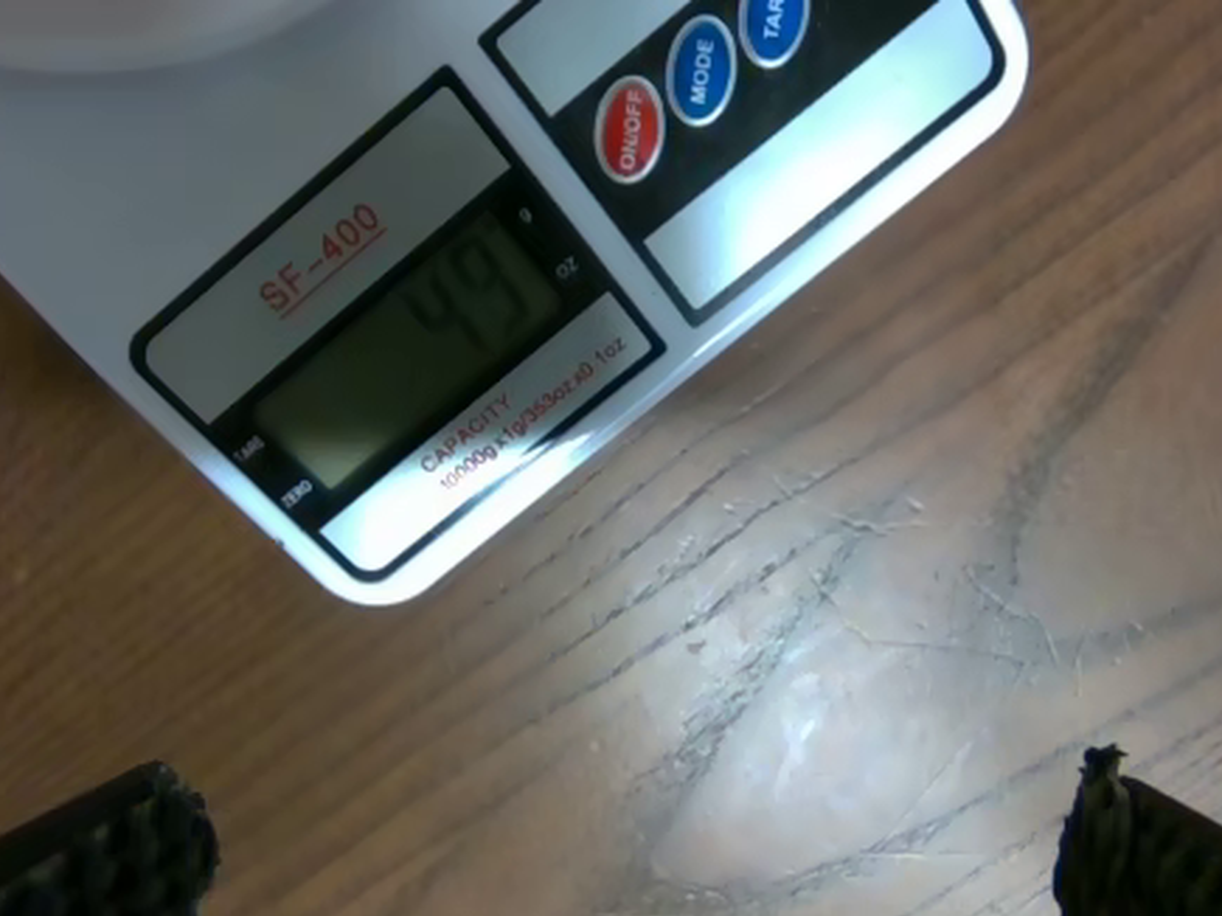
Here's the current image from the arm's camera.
Which side edge of the image, left or right, would the scale near (389, 237) reach first if pushed sideways along the shortest route out?
A) right B) left
-> B
Suppose the image is mirrored so that its left and right trade places. Is the scale near (389, 237) then on the left or right side?
A) left B) right
-> B
